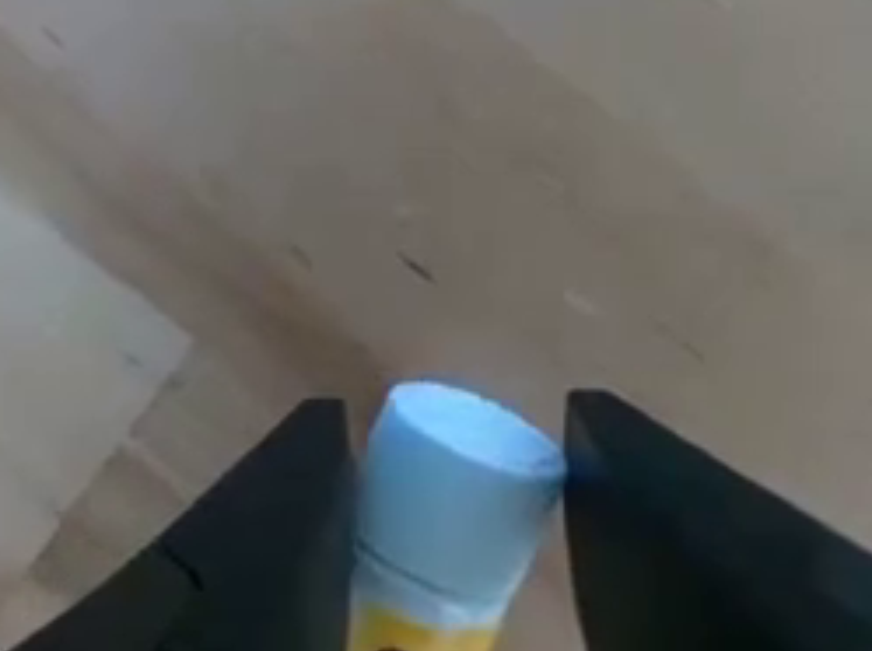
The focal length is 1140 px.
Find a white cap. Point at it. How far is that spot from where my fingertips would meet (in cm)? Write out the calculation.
Where the fingertips would meet: pixel (471, 438), depth: about 10.9 cm
White cap: pixel (460, 470), depth: about 9.9 cm
Ahead = object depth - fingertip depth = 9.9 - 10.9 = -1.0 cm
Right of the fingertips: about -0.2 cm
Down from the fingertips: about 0.1 cm
Distance = sqrt(ahead^2 + right^2 + down^2) = sqrt((-1.0)^2 + (-0.2)^2 + 0.1^2) = 1.0 cm
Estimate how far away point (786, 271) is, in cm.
11.3
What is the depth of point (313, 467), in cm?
8.8
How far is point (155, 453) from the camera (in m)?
0.123
